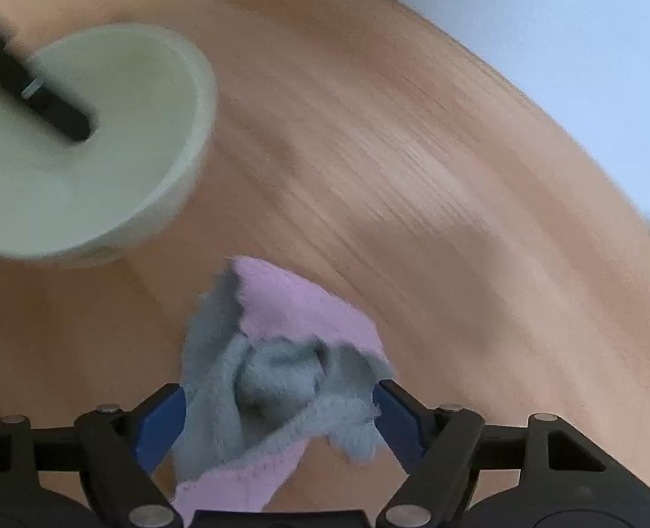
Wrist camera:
deeper of the spot at pixel (473, 305) and the spot at pixel (70, 386)	The spot at pixel (473, 305)
the spot at pixel (125, 398) → the spot at pixel (351, 298) length	133 millimetres
the spot at pixel (294, 40)/the spot at pixel (431, 331) closer to camera	The spot at pixel (431, 331)
